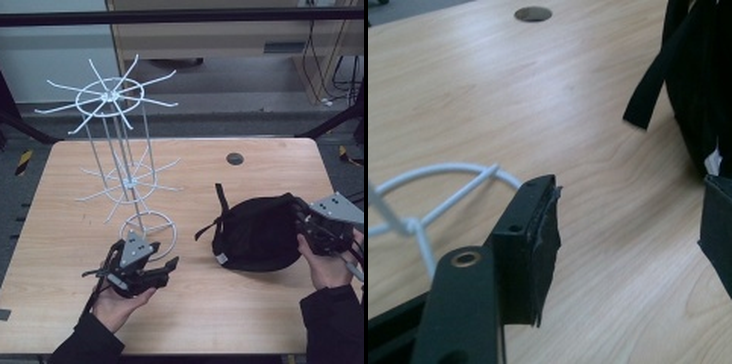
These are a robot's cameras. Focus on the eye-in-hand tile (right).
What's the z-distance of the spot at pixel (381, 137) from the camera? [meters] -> That's 0.293 m.
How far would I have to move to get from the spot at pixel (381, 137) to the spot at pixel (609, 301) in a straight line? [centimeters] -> The distance is about 22.9 cm.
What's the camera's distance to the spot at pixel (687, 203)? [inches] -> Around 8.8 in.
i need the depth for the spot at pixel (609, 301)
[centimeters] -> 18.5 cm.
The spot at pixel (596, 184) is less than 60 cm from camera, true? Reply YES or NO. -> YES
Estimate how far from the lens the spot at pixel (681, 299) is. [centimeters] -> Estimated at 18.1 cm.
